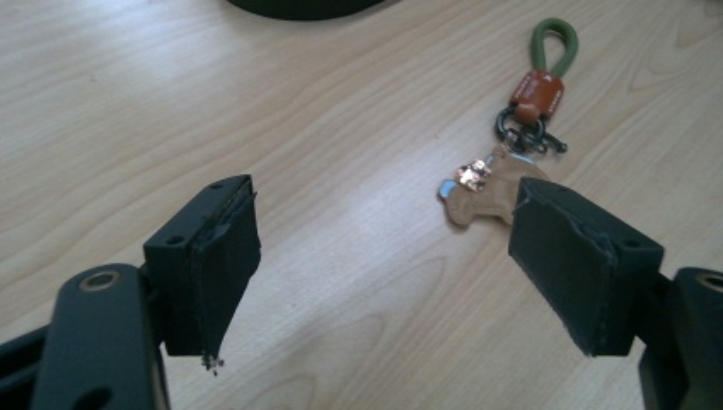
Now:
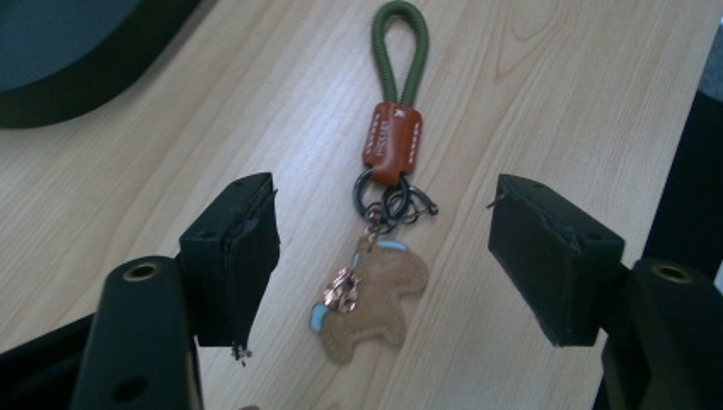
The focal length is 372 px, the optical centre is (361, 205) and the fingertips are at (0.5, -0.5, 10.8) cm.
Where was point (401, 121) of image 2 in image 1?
[547, 84]
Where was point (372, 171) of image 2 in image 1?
[516, 109]
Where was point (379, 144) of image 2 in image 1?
[527, 91]
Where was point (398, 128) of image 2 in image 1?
[544, 87]
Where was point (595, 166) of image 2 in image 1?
[717, 172]
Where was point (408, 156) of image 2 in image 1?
[548, 107]
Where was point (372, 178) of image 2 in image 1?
[515, 114]
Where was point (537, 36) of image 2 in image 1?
[670, 75]
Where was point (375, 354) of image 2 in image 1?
[488, 234]
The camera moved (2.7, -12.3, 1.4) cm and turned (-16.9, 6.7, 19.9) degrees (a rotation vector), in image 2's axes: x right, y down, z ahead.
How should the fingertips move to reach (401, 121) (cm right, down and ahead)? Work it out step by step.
Same point in image 1: (547, 84)
Lens distortion: small
Corrected for the turn = (547, 84) rotated by (16.9, -6.7, -19.9) degrees = (446, -104)
Disparity in y = -104 − 121 = -225 px
Pixels from centre = -104 − 205 = -309 px
Depth = (focal length × move down − pixels from centre × move ahead) / disparity = (372 × (-12.3) − (-309) × 1.4) / (-225) = (-4575.6 − (-432.6)) / (-225) = -4143 / (-225) = 18.4 cm
Right of the camera = (x − centre x) × depth / focal length = (401 − 361) × 18.4 / 372 = 2.0 cm
Down from the camera = (y − centre y) × depth / focal length = (121 − 205) × 18.4 / 372 = -4.2 cm
From the fingertips = (right, down, depth) − fingertips = (2.0, -4.2, 18.4) − (0.5, -0.5, 10.8) = (1.5, -3.7, 7.6) cm
Is that point where the fingertips would close? no
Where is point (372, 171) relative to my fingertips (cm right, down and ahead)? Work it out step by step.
Same point in image 1: (516, 109)
Lens distortion: small
Corrected for the turn = (516, 109) rotated by (16.9, -6.7, -19.9) degrees = (421, -61)
Disparity in y = -61 − 171 = -232 px
Pixels from centre = -61 − 205 = -266 px
Depth = (focal length × move down − pixels from centre × move ahead) / disparity = (372 × (-12.3) − (-266) × 1.4) / (-232) = (-4575.6 − (-372.4)) / (-232) = -4203.2 / (-232) = 18.1 cm
Right of the camera = (x − centre x) × depth / focal length = (372 − 361) × 18.1 / 372 = 0.5 cm
Down from the camera = (y − centre y) × depth / focal length = (171 − 205) × 18.1 / 372 = -1.7 cm
From the fingertips = (right, down, depth) − fingertips = (0.5, -1.7, 18.1) − (0.5, -0.5, 10.8) = (0.0, -1.2, 7.3) cm
Is that point where the fingertips would close? no
